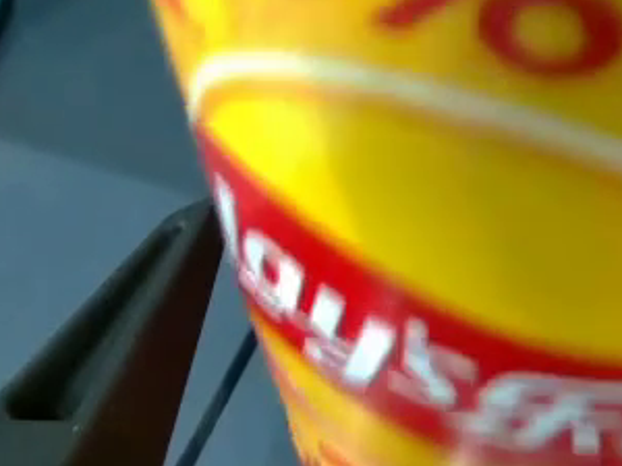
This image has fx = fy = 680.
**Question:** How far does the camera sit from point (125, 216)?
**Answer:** 26.9 centimetres

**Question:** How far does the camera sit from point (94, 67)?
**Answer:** 32.3 centimetres

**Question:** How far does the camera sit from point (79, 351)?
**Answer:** 8.9 centimetres

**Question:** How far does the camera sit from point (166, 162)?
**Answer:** 28.4 centimetres

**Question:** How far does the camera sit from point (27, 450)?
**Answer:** 7.5 centimetres

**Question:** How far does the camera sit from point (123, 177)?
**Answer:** 28.1 centimetres

